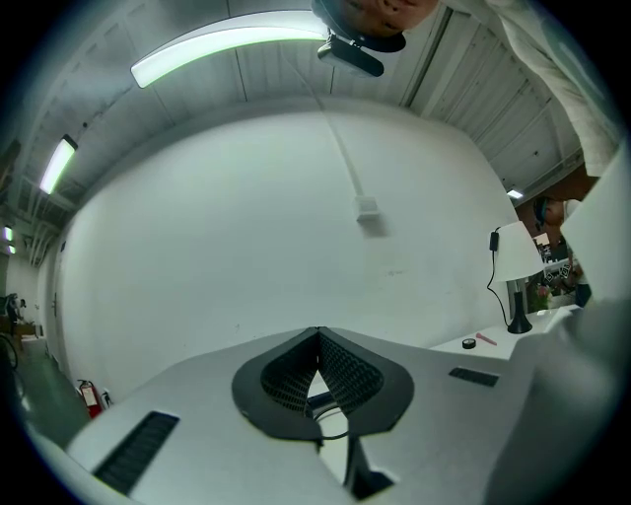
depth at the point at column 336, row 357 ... 8.4 centimeters.
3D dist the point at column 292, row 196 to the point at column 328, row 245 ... 24.6 centimeters.
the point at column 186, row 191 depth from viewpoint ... 56.1 centimeters.
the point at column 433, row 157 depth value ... 72.7 centimeters.
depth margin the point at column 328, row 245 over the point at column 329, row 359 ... 43.2 centimeters.
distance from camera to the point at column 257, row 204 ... 55.2 centimeters.
